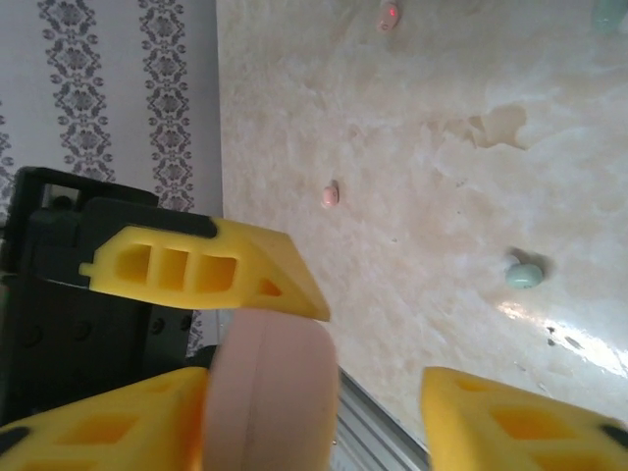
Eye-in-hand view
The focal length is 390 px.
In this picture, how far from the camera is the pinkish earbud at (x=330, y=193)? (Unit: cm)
39.5
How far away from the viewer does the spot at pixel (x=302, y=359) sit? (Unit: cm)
8.0
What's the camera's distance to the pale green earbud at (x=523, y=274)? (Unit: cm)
23.3
